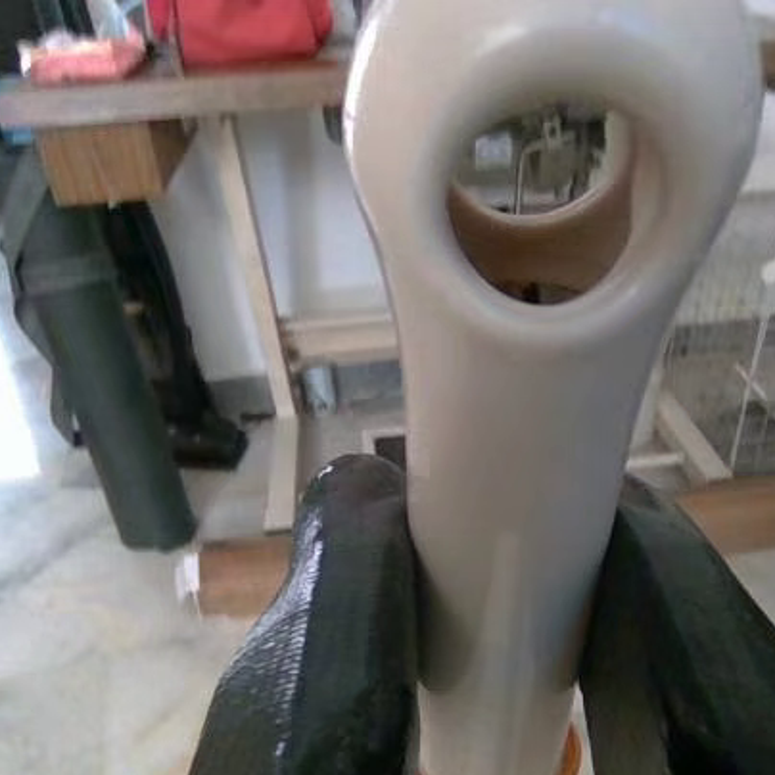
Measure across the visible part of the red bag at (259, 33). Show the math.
Real span ~ 20.7 cm
Opposite edges: (156, 33), (328, 33)
Span in the image = 328 - 156 = 172 px
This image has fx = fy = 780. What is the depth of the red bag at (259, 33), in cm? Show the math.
Depth = focal length * real span / span in the image = 780 * 20.7 / 172 = 93.9 cm
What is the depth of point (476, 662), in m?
0.084
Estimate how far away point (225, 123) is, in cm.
100.9
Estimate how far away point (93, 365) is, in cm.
104.5
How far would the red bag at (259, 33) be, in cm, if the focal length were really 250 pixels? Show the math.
Depth = focal length * real span / span in the image = 250 * 20.7 / 172 = 30.1 cm
